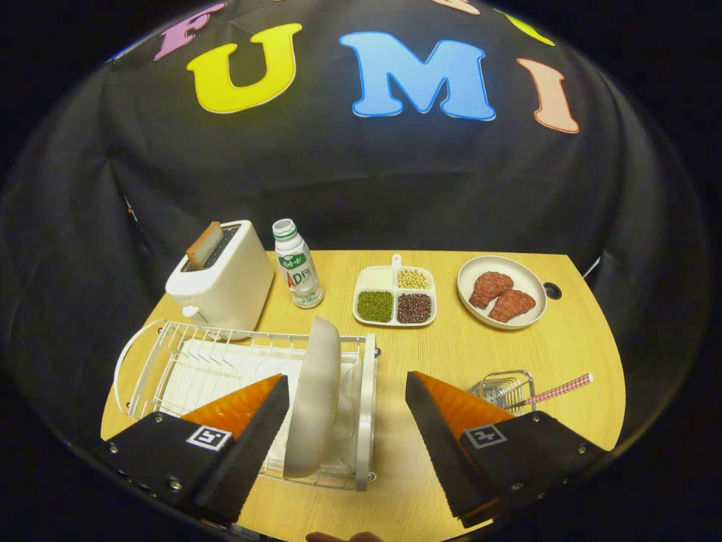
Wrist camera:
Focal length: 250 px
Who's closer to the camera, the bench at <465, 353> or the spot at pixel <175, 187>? The bench at <465, 353>, by the look of it.
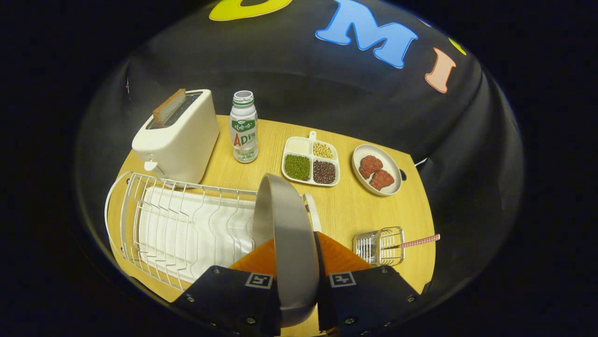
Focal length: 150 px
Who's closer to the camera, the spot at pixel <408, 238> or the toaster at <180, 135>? The toaster at <180, 135>, by the look of it.
